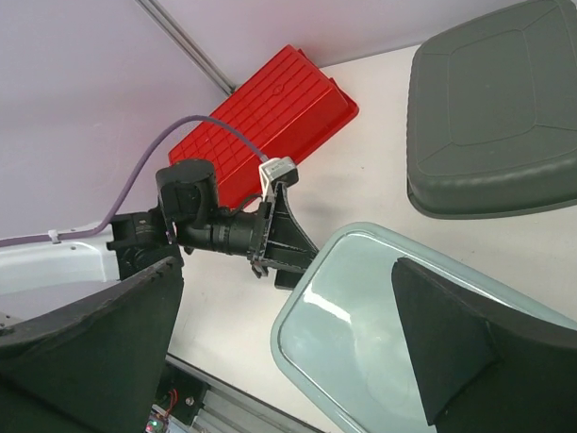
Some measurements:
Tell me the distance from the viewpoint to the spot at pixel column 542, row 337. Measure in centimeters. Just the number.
7.0
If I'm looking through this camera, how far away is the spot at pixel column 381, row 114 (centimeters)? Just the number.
68.5
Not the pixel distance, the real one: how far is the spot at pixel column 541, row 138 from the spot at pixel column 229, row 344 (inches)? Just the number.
21.4
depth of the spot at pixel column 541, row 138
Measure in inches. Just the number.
16.9
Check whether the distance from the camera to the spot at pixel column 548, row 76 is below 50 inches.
yes
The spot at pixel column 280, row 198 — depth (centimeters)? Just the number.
43.0
